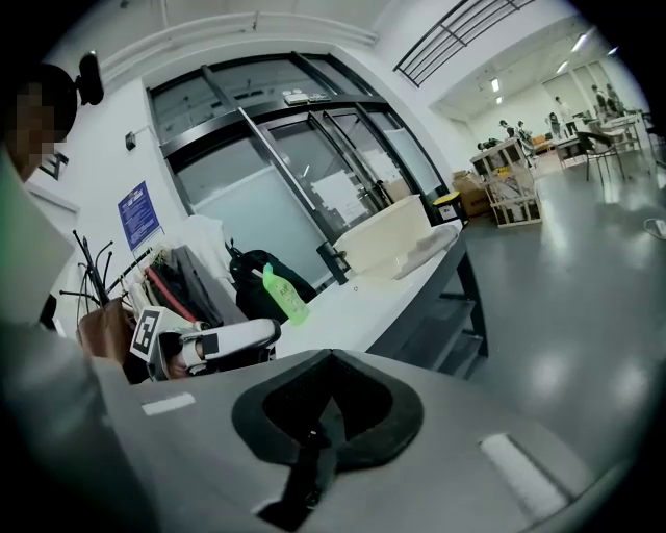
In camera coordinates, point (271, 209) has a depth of 138 centimetres.
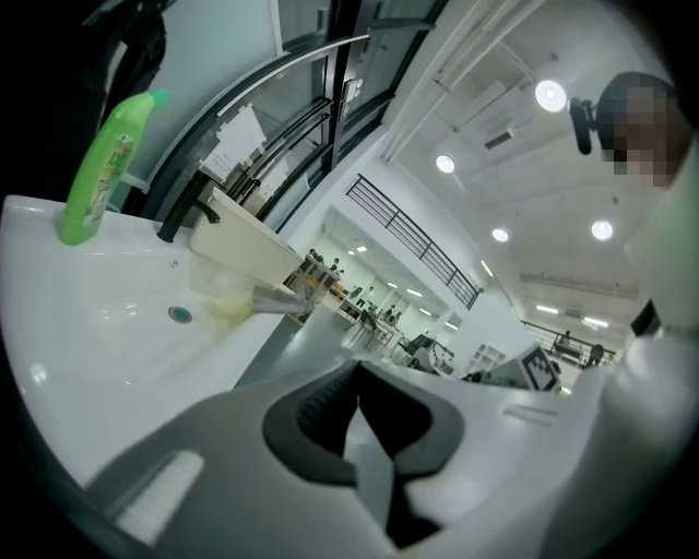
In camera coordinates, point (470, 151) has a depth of 325 centimetres.
